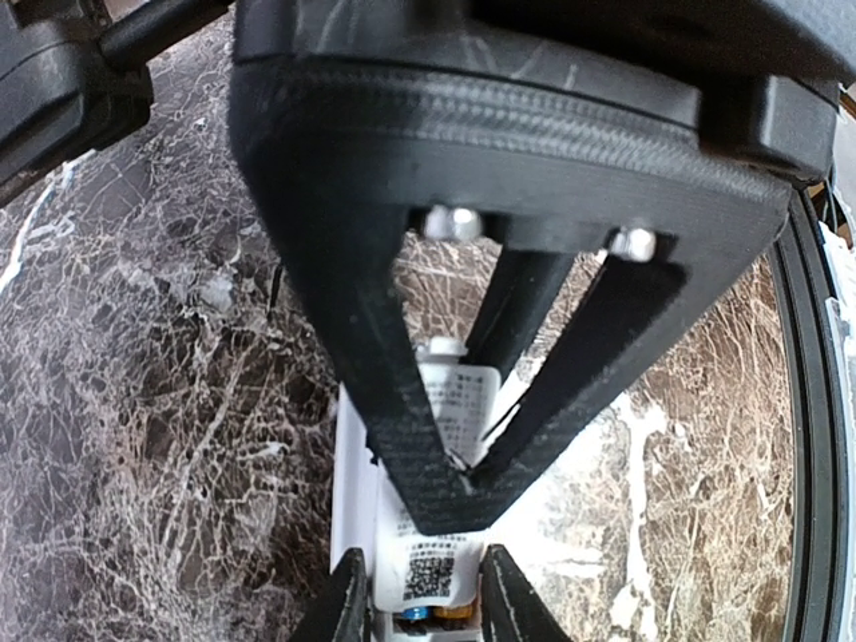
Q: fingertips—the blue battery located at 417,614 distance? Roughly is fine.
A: 1 centimetre.
